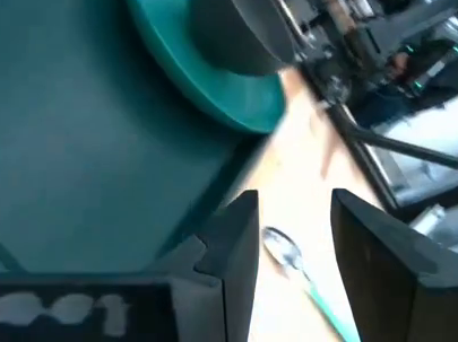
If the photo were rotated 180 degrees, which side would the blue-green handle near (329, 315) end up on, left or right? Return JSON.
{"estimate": "left"}
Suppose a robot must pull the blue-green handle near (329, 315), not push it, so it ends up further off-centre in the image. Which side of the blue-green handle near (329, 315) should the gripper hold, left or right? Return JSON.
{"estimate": "right"}
